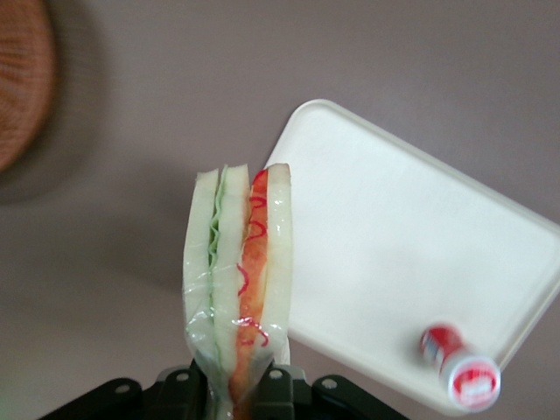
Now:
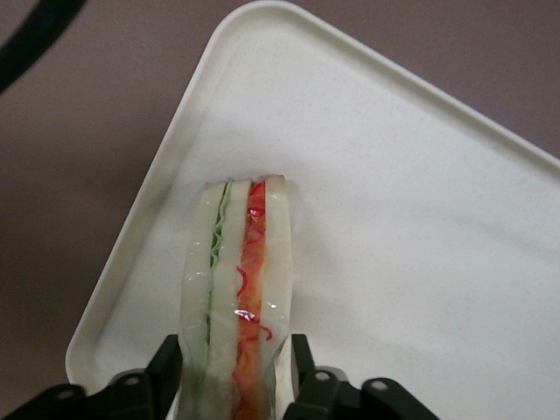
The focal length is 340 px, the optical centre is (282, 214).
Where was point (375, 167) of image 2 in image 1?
[369, 177]
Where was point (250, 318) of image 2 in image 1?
moved
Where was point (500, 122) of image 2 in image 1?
[428, 154]
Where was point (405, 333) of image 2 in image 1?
[386, 261]
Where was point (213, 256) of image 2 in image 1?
moved
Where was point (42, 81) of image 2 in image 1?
[204, 137]
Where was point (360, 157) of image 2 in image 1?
[361, 172]
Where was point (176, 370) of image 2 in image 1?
on the gripper
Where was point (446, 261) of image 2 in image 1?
[406, 223]
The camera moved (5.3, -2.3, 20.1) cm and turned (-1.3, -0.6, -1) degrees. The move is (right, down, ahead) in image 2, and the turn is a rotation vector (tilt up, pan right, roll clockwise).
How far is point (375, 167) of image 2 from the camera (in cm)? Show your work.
Same point in image 1: (369, 177)
Lens distortion: small
Corrected for the turn = (369, 177) rotated by (1.3, 0.6, 1) degrees = (374, 171)
Parallax in y = 171 − 167 = 4 px, too small to triangulate
Depth ≈ 19.4 cm
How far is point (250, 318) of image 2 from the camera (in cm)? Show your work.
Same point in image 1: it moved, so can't triangulate
Depth ≈ 13.4 cm
